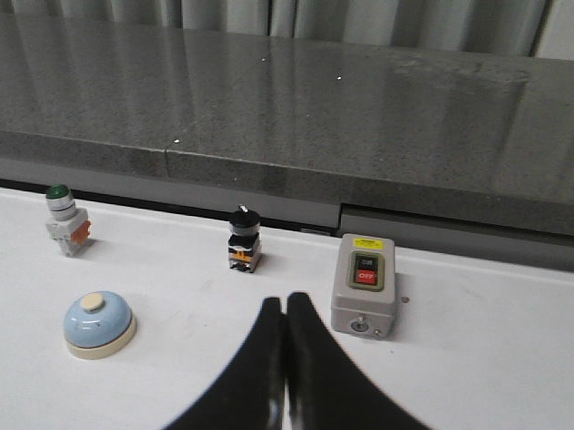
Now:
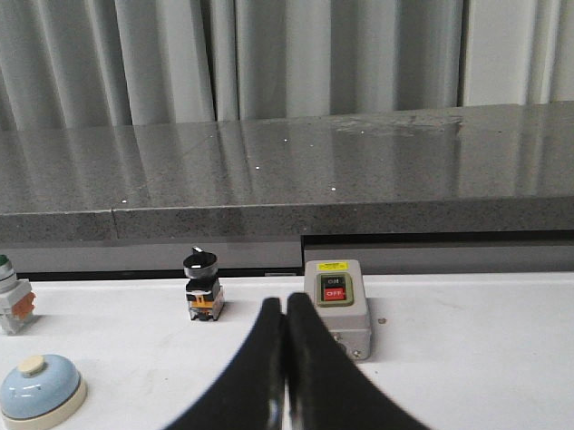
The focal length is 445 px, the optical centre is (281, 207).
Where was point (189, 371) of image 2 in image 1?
[225, 321]
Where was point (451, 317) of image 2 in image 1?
[471, 308]
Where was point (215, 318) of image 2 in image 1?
[251, 270]
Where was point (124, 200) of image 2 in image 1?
[177, 140]
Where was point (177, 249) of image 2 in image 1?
[222, 193]
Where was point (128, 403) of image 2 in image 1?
[172, 343]
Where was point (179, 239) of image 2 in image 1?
[226, 186]
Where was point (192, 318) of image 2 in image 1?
[231, 267]
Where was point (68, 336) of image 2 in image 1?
[120, 265]
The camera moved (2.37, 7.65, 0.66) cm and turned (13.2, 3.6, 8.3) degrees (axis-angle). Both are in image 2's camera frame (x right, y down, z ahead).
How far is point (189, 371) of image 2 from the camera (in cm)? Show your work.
Same point in image 1: (225, 321)
Lens distortion: small
Corrected for the turn = (225, 321) rotated by (-13.2, -3.6, -8.3) degrees = (216, 451)
Disparity in y = 451 − 371 = 80 px
Pixels from centre = 451 − 207 = 244 px
Depth = (focal length × move down − pixels from centre × move ahead) ÷ disparity = (445 × 7.65 − 244 × 0.66) ÷ 80 = (3404.25 − 161.04) ÷ 80 = 3243.21 ÷ 80 = 40.5 cm
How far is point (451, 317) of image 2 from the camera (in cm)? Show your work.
Same point in image 1: (471, 308)
Lens distortion: small
Corrected for the turn = (471, 308) rotated by (-13.2, -3.6, -8.3) degrees = (472, 390)
Disparity in y = 390 − 317 = 73 px
Pixels from centre = 390 − 207 = 183 px
Depth = (focal length × move down − pixels from centre × move ahead) ÷ disparity = (445 × 7.65 − 183 × 0.66) ÷ 73 = (3404.25 − 120.78) ÷ 73 = 3283.47 ÷ 73 = 45.0 cm
